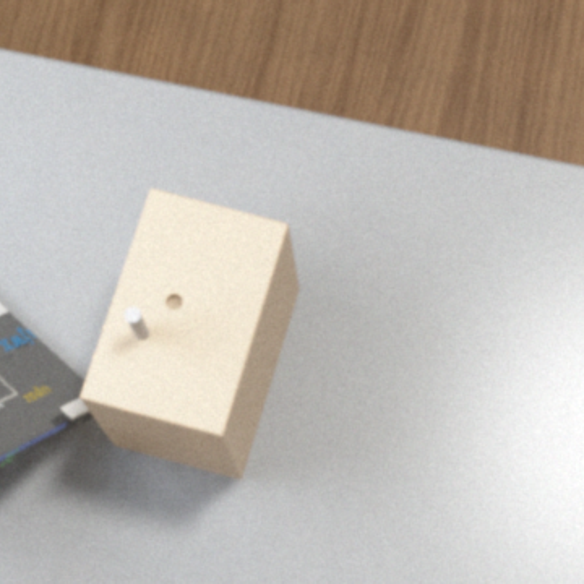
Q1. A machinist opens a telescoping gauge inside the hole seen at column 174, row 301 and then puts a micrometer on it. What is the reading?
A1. 6 millimeters

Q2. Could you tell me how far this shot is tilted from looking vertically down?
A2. 18°

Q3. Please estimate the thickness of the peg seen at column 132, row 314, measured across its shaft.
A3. 5 millimeters

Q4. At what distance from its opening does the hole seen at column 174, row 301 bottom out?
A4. 5 millimeters

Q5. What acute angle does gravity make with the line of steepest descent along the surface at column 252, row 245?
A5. 90°

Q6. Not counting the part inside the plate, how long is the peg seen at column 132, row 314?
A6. 23 millimeters

